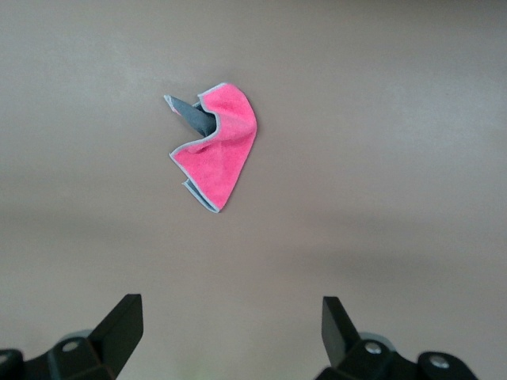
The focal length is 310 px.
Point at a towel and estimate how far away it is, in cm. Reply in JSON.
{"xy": [211, 160], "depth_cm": 54.3}
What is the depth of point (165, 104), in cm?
53.8
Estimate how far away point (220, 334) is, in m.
0.62
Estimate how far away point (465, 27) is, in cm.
51.1
